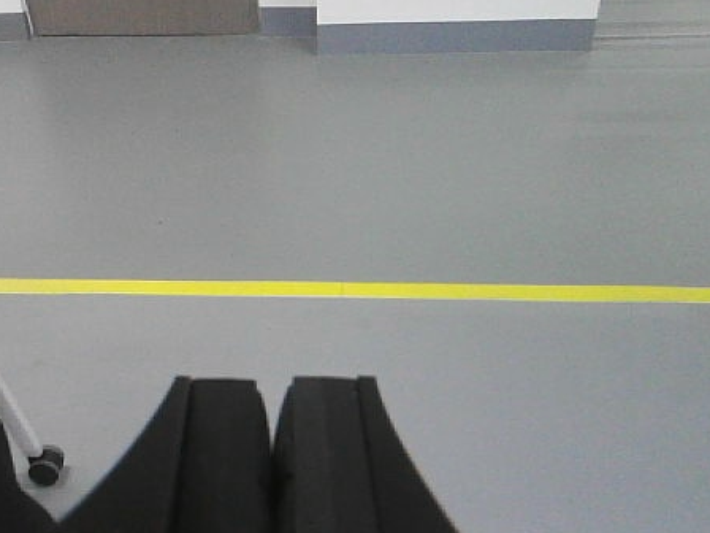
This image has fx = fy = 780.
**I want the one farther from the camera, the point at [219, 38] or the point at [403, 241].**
point at [219, 38]

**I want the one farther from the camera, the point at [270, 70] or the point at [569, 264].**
point at [270, 70]

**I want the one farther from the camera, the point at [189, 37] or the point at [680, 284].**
point at [189, 37]

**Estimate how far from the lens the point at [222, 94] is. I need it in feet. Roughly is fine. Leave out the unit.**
8

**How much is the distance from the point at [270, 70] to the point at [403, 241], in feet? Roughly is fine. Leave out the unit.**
4

